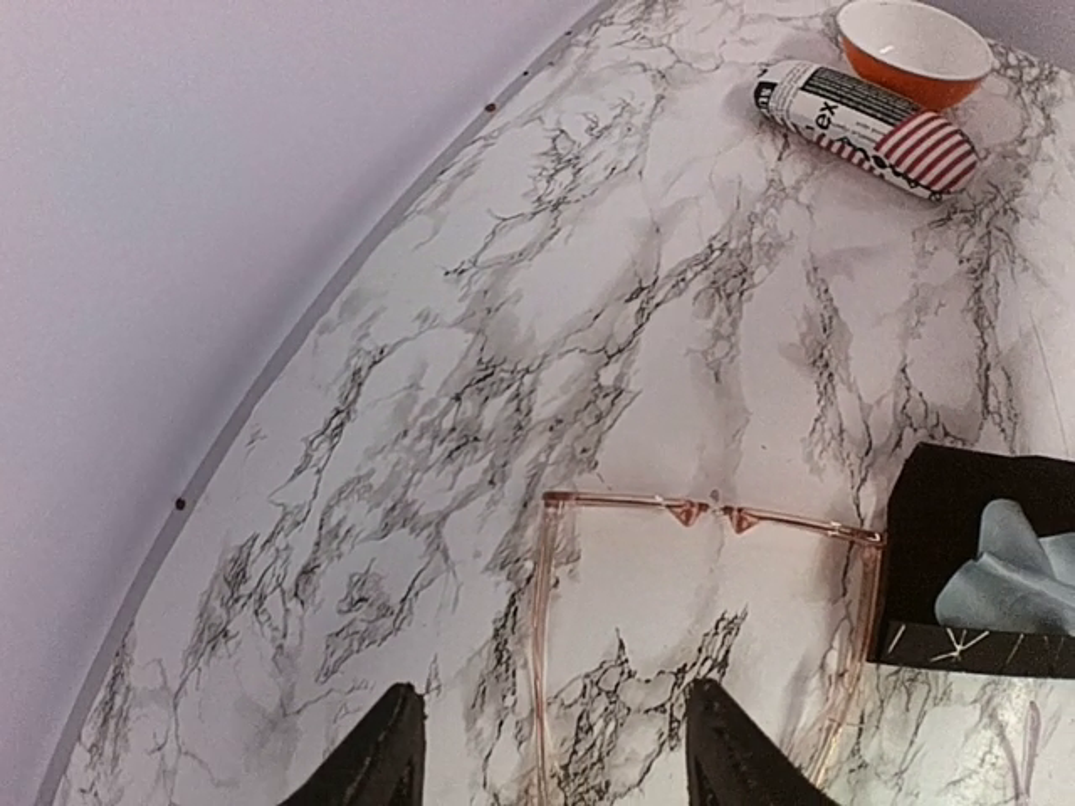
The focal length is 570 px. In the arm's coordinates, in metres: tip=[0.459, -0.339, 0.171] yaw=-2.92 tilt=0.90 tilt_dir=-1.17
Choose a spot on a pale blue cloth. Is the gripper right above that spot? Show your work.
Pale blue cloth: at (1017, 588)
Spot straight below the gripper: (636, 681)
Offset right in the image ≈ 0.178 m
Offset up in the image ≈ 0.015 m
Image right, in the arm's axes = (cos(yaw), sin(yaw)) = (cos(-2.92), sin(-2.92)) = (-0.976, -0.220)
Image up, in the arm's axes = (-sin(yaw), cos(yaw)) = (0.220, -0.976)
Move = offset right · image right + offset up · image up = 0.178 · (-0.976, -0.220) + 0.015 · (0.220, -0.976) = (-0.170, -0.054) m
Target = tip + move = (0.459, -0.339) + (-0.170, -0.054) = (0.289, -0.393) m
Distance to move = √((-0.170)² + (-0.054)²) = 0.178 m
Lined up (within 0.02 m)? 0.178 ≥ 0.02, so no
